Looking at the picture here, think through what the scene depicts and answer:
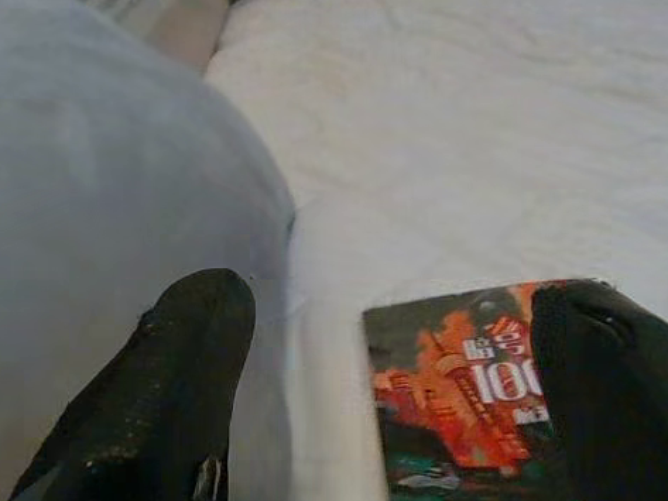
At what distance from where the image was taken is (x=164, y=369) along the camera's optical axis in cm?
6.8

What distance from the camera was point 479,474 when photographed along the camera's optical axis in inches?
10.77

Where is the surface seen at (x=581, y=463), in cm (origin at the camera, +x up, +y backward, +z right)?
(-3.0, -8.1, 3.5)

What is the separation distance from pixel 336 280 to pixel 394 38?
0.49 meters

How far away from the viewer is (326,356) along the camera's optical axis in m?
0.35

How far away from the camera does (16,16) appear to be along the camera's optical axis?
27.5 centimetres

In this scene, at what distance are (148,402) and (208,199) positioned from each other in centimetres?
21.6

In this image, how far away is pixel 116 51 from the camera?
0.987ft

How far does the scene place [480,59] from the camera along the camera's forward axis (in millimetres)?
691

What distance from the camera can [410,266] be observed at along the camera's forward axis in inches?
15.94

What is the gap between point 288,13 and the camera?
0.89 m

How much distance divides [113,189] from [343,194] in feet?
0.92

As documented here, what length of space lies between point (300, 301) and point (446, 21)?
0.58m

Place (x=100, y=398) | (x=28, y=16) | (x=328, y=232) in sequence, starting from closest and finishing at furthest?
(x=100, y=398)
(x=28, y=16)
(x=328, y=232)

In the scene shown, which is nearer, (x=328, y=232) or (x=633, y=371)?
(x=633, y=371)

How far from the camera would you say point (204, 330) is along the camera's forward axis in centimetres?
7.8

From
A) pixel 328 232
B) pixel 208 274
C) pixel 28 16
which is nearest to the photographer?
pixel 208 274

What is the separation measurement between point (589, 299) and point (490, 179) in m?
0.42

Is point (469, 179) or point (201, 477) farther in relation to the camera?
point (469, 179)

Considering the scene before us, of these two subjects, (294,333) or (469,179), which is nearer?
(294,333)

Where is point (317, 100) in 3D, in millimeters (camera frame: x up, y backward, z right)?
(164, -635, -19)

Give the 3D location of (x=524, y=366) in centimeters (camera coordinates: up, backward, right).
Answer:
(-6.4, -31.6, 10.5)

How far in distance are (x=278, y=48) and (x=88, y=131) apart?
1.928 feet
